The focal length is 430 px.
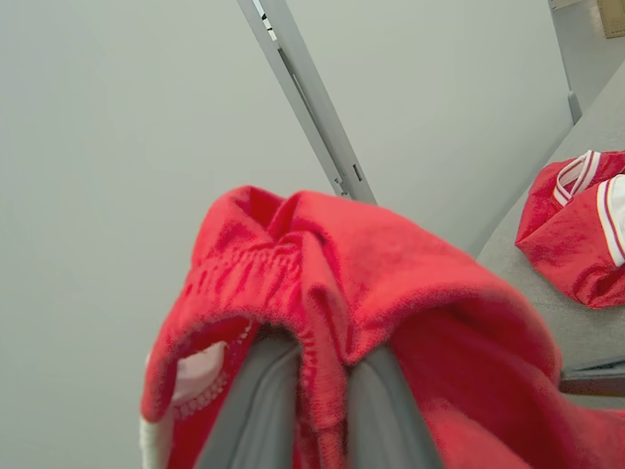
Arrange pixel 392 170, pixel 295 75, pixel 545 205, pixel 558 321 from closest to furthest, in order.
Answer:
pixel 558 321, pixel 545 205, pixel 295 75, pixel 392 170

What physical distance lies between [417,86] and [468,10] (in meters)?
0.276

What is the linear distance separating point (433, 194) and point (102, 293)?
704 millimetres

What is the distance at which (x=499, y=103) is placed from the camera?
111.5 cm

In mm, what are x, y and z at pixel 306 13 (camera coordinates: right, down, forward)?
(-9, -378, 744)

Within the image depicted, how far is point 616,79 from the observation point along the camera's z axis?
949 mm

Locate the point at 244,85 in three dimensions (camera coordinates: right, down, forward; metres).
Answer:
(-0.106, -0.232, 0.674)

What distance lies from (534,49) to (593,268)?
98.1 centimetres

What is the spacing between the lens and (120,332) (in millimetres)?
559

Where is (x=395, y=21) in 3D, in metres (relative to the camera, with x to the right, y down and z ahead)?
(0.168, -0.428, 0.876)

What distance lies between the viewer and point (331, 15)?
777 mm

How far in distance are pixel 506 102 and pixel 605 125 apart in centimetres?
39.0

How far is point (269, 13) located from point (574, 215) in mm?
540

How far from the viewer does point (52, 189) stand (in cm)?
50.8

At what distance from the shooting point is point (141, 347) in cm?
57.5

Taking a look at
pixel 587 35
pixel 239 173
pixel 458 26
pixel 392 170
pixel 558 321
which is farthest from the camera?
pixel 587 35

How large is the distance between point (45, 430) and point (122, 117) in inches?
15.91

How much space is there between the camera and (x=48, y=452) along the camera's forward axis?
19.83 inches

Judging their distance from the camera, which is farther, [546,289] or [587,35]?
[587,35]

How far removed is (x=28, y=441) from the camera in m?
0.491

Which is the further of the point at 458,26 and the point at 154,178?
the point at 458,26

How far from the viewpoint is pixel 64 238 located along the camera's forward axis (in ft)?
1.693

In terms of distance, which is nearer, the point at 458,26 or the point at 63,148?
the point at 63,148
